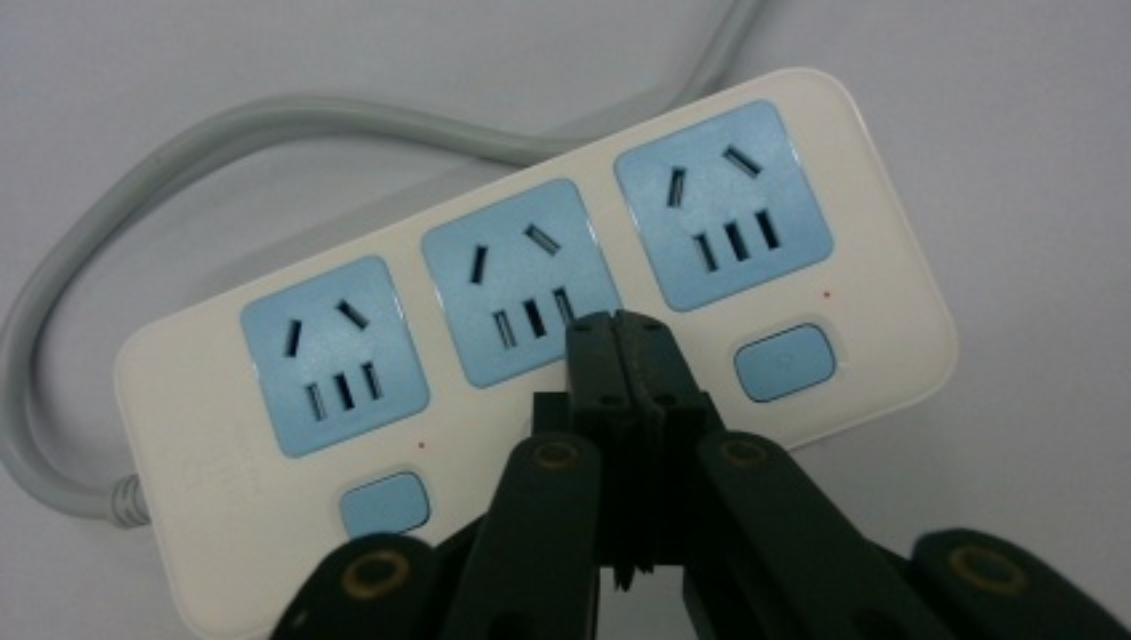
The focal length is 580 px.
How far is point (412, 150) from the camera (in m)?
0.152
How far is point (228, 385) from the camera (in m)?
0.121
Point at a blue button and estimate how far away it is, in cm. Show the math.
Pixel: (782, 364)
Edge pixels: (740, 379), (830, 347)
Size in pixels = √((830 - 740)² + (379 - 347)²) = 96 px
True size ≈ 1.8 cm
Depth = focal length · true size / size in pixels = 580 · 1.8 / 96 = 10.9 cm
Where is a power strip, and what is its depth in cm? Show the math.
Pixel: (324, 393)
Edge pixels: (146, 498), (903, 215)
Size in pixels = √((903 - 146)² + (498 - 215)²) = 808 px
True size ≈ 16.4 cm
Depth = focal length · true size / size in pixels = 580 · 16.4 / 808 = 11.8 cm
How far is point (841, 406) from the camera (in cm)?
10.9
